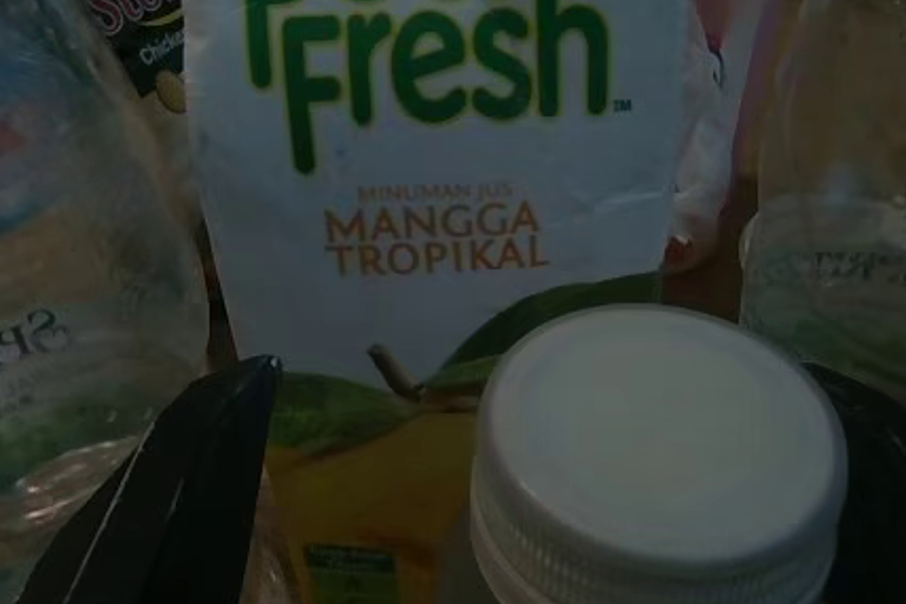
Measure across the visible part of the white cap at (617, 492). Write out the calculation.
Real size ~ 3.2 cm
Edges: (474, 472), (835, 523)
Size in the image = sqrt((835 - 474)**2 + (523 - 472)**2) = 365 px
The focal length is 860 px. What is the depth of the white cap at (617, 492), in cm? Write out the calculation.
Depth = focal length * real size / size in the image = 860 * 3.2 / 365 = 7.5 cm
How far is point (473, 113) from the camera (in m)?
0.11
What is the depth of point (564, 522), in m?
0.07
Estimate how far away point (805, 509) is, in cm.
7.5
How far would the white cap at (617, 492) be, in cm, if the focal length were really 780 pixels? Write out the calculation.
Depth = focal length * real size / size in the image = 780 * 3.2 / 365 = 6.8 cm
